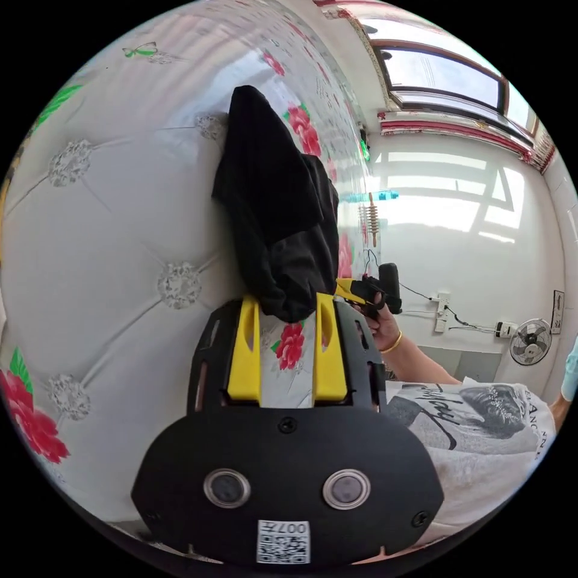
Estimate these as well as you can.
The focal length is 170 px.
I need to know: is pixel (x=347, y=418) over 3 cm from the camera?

yep

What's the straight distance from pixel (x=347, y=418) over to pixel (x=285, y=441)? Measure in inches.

0.9 in

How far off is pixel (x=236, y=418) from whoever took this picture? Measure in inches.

1.8 in

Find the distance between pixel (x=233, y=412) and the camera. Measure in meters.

0.048 m

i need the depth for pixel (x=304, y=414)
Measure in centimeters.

4.9 cm

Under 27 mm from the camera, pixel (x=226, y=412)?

nope

